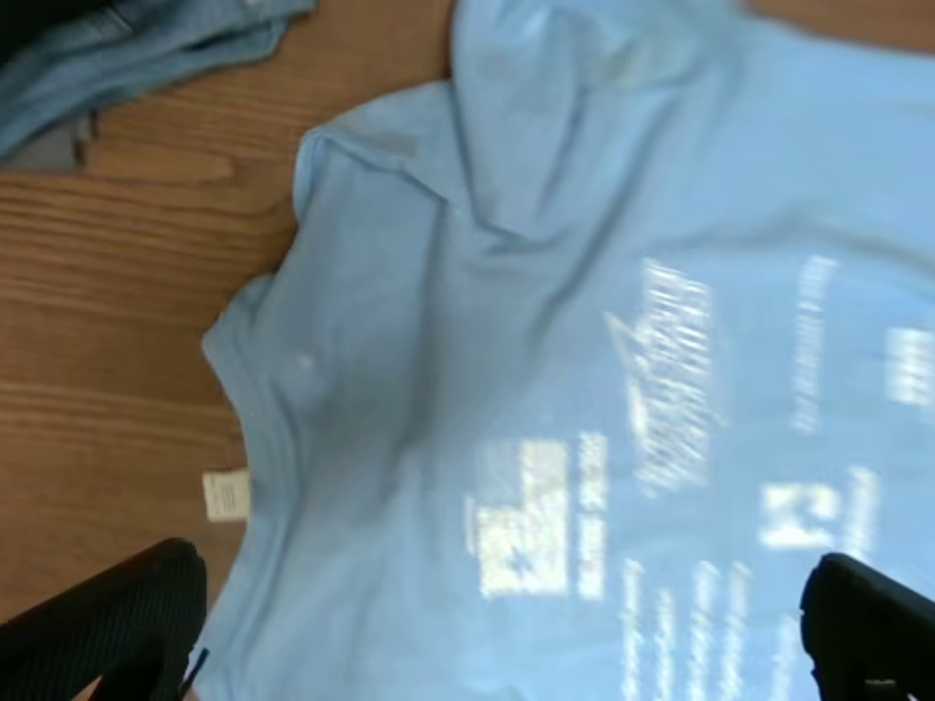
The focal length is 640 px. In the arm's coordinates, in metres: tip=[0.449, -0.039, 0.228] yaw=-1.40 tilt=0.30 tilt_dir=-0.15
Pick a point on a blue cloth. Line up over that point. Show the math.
Blue cloth: at (682, 332)
Going straight down, the gripper lands at: (463, 340)
Offset right in the image: about 0.114 m
Offset up in the image: about 0.004 m
Image right, in the arm's axes = (cos(yaw), sin(yaw)) = (cos(-1.40), sin(-1.40)) = (0.170, -0.985)
Image up, in the arm's axes = (-sin(yaw), cos(yaw)) = (0.985, 0.170)
Move = offset right * image right + offset up * image up = 0.114 * (0.170, -0.985) + 0.004 * (0.985, 0.170) = (0.023, -0.112) m
Target = tip + move = (0.449, -0.039) + (0.023, -0.112) = (0.472, -0.151) m
Distance to move = sqrt(0.023^2 + (-0.112)^2) = 0.114 m
Already lined up (within 0.02 m)? 0.114 >= 0.02, so no
